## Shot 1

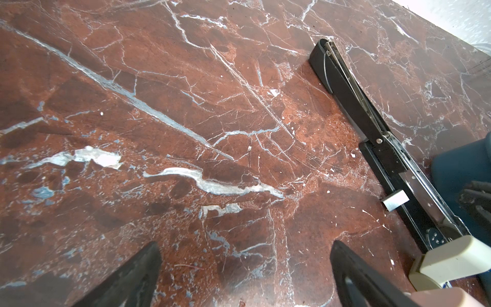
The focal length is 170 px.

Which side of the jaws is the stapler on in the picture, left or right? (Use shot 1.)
Right
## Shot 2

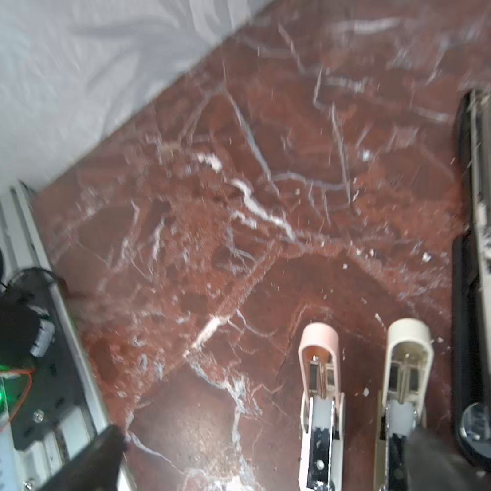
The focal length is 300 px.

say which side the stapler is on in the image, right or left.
Right
